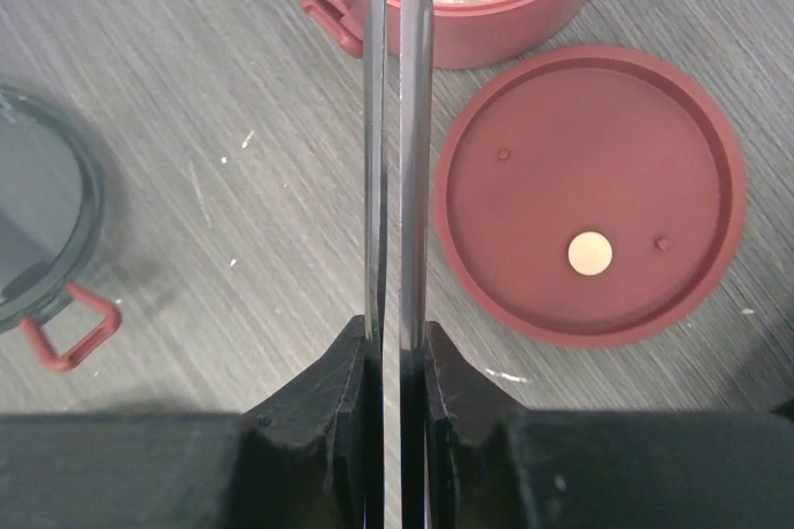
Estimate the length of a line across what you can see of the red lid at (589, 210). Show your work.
True size ≈ 14.4 cm
Endpoints: (577, 345), (604, 46)
Apparent size = √((604 - 577)² + (345 - 46)²) = 300 px
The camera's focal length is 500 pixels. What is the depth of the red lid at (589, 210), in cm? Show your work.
Depth = focal length · true size / apparent size = 500 · 14.4 / 300 = 24.0 cm
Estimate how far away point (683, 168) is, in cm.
24.0
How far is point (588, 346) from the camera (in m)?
0.24
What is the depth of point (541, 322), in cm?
25.0
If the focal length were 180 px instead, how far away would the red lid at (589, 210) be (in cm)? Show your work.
Depth = focal length · true size / apparent size = 180 · 14.4 / 300 = 8.6 cm
